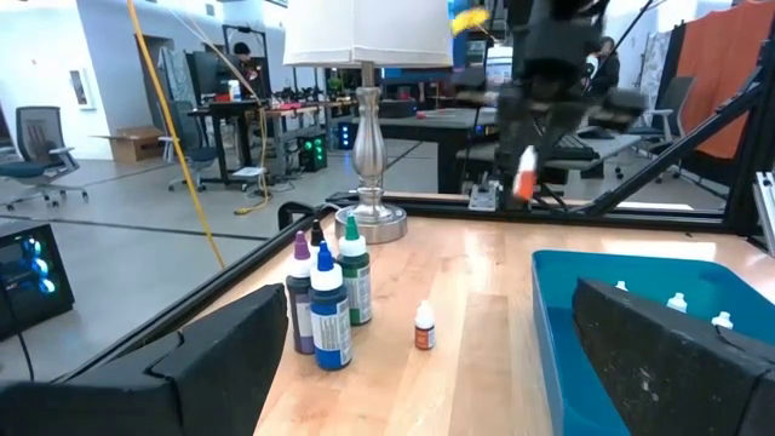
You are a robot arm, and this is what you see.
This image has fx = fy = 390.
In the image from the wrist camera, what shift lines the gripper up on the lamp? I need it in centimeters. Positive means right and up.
-6.6, +10.7
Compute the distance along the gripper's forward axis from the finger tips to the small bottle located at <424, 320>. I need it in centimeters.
23.1
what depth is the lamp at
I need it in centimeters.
47.1
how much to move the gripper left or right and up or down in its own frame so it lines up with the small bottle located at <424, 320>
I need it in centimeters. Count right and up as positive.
+2.2, -16.6
